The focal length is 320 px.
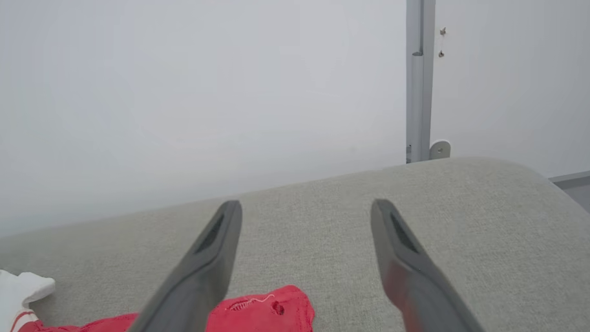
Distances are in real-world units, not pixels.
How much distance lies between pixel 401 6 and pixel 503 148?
41.2cm

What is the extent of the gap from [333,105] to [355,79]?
0.058 meters

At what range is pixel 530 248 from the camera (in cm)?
30.0

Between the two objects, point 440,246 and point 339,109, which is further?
point 339,109

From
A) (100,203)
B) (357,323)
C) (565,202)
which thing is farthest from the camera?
(100,203)

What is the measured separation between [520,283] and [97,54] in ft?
1.993

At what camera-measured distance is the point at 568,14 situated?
550mm

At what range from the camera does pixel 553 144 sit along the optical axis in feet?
2.254

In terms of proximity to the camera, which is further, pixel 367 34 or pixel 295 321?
pixel 367 34

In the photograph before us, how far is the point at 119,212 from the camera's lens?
0.641m

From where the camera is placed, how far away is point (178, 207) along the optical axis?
464 millimetres

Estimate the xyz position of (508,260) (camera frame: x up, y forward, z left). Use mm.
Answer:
(-88, 293, -199)

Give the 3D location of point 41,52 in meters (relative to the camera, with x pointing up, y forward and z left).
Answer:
(0.173, 0.475, 0.389)

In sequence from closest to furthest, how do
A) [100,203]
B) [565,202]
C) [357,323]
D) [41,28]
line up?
[357,323]
[565,202]
[41,28]
[100,203]

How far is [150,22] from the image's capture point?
0.467 meters

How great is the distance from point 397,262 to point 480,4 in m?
0.622

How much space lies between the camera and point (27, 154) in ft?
1.845

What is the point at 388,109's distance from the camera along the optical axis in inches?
22.42

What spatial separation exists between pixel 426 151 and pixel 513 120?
19.3 centimetres

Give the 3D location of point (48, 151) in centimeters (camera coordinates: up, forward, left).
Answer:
(2.5, 56.3, 44.0)

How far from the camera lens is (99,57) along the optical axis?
48.7 centimetres

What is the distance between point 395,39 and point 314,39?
13.3 cm
